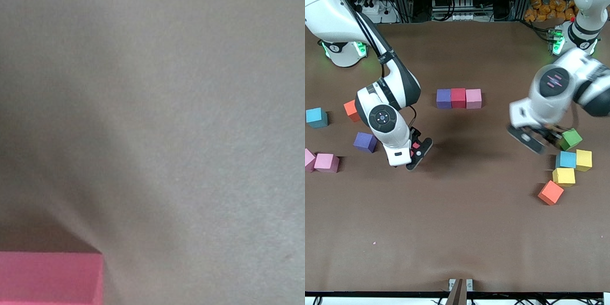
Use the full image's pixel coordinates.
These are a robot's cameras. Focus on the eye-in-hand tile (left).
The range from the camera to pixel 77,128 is 216 millimeters.
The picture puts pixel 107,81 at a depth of 215 millimeters.
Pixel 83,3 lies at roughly 210 millimeters from the camera.
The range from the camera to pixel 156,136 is 219 millimeters.
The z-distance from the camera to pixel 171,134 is 219 millimeters.
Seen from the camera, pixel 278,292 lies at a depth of 231 millimeters.
